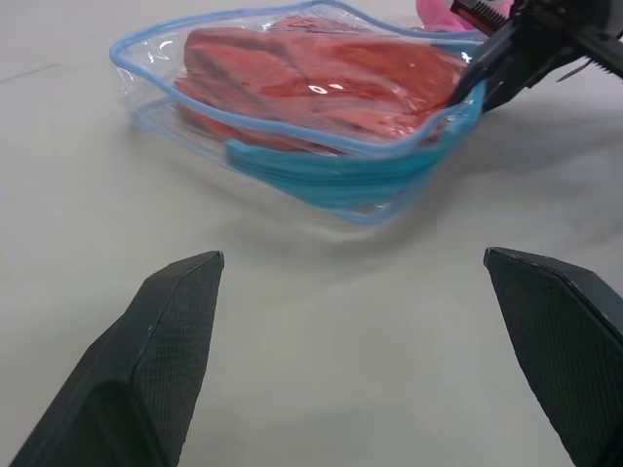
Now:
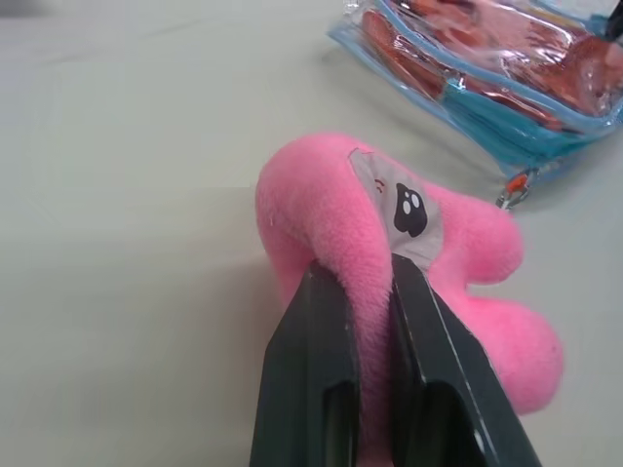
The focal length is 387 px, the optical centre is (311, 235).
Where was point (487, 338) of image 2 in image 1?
hidden
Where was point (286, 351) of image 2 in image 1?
on the gripper
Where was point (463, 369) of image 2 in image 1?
on the gripper
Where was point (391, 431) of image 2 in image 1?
on the gripper
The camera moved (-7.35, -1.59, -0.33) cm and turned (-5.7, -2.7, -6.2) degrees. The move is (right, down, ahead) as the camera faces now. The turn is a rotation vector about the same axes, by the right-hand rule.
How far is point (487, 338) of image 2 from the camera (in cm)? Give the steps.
Match in image 1: hidden, so can't triangulate
Estimated depth ~ 10.1 cm
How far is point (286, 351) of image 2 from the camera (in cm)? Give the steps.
Match in image 1: it moves with the camera, so can't triangulate
Estimated depth ~ 6.0 cm
